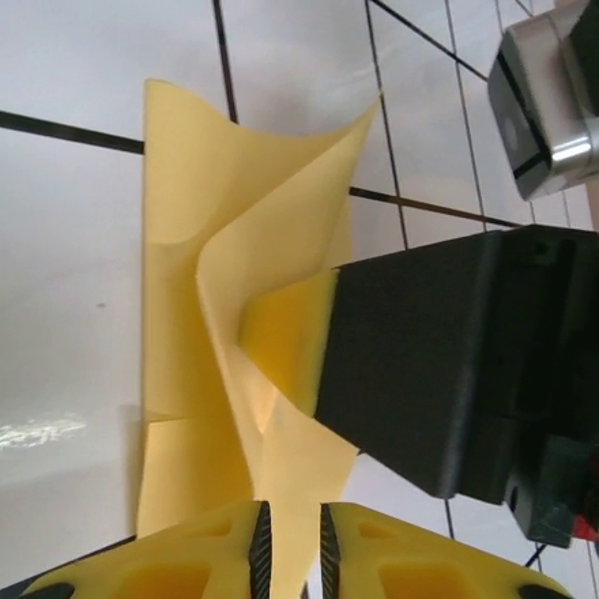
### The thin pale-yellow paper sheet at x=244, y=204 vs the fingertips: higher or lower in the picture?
Higher.

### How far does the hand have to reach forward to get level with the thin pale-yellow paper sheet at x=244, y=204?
0.101 metres.

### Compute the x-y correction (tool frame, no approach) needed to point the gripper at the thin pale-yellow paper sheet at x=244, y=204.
Left 0.016 metres, up 0.032 metres.

